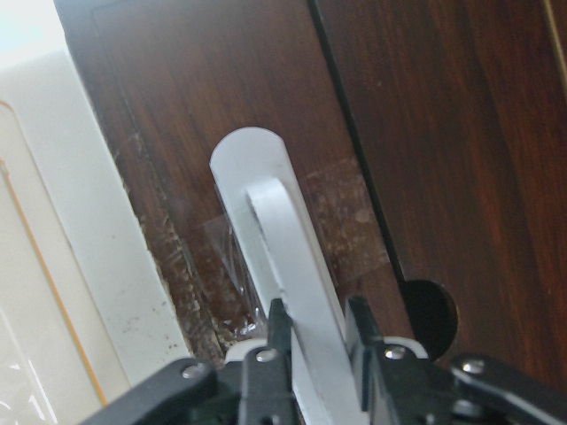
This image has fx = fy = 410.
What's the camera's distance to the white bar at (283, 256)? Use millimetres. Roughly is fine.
143 mm
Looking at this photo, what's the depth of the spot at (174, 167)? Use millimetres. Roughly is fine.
160 mm
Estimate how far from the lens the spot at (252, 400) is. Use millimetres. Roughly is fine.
82 mm
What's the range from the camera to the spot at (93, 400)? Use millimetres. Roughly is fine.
168 mm
